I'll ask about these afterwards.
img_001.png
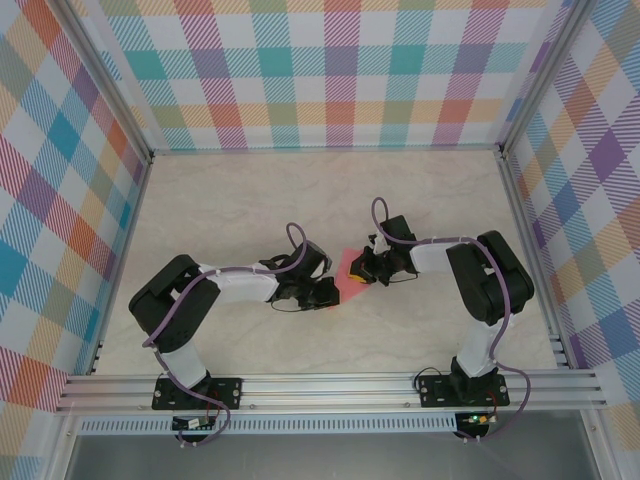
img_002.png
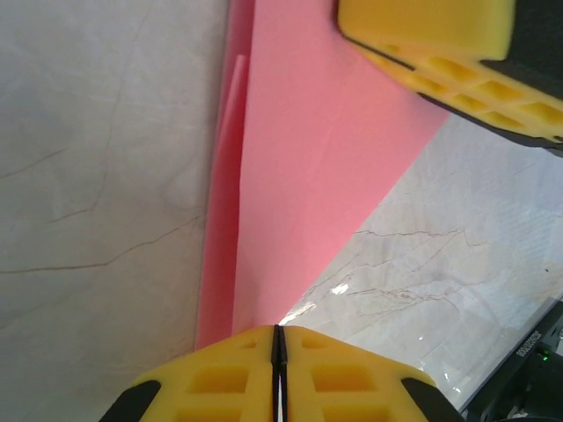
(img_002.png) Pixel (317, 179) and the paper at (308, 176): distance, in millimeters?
4 millimeters
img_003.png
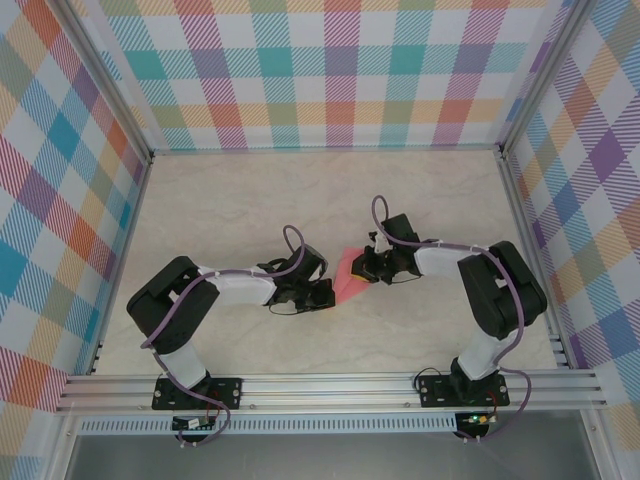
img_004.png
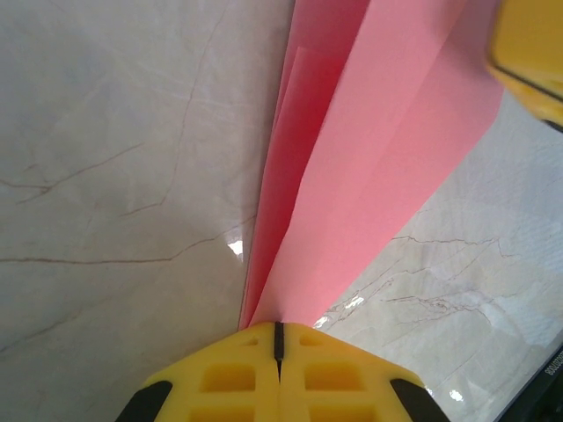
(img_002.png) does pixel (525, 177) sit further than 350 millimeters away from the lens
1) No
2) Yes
1
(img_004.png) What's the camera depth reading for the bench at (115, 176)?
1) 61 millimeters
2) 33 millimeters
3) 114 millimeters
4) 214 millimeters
1
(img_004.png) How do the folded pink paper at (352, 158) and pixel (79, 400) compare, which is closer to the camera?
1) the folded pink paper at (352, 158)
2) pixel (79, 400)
2
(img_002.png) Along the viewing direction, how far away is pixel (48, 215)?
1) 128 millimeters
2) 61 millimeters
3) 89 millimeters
2
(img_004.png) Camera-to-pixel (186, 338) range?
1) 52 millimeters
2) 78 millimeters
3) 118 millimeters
2
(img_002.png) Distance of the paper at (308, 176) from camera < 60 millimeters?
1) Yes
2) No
2
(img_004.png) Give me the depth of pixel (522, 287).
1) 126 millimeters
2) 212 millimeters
2
